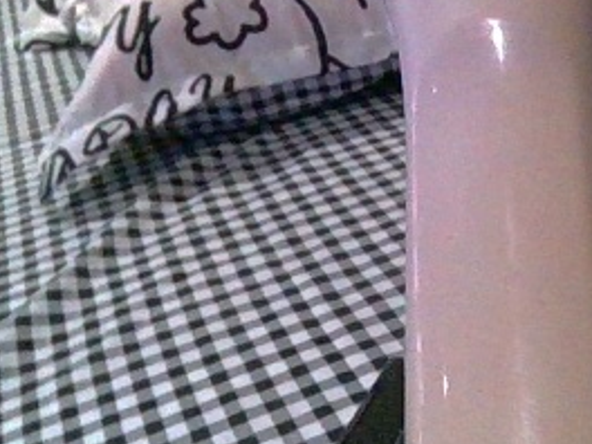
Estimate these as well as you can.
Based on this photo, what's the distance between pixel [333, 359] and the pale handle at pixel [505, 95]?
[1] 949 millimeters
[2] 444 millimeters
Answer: [2] 444 millimeters
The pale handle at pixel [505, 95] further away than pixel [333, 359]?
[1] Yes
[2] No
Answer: [2] No
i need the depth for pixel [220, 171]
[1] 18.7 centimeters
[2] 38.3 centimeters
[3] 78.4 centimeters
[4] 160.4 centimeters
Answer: [3] 78.4 centimeters
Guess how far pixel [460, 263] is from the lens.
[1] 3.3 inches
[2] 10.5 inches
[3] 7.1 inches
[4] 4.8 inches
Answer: [1] 3.3 inches
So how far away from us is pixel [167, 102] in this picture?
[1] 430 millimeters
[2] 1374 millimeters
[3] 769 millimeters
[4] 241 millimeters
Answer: [3] 769 millimeters
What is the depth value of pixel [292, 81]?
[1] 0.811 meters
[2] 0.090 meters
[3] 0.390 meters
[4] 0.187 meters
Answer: [1] 0.811 meters
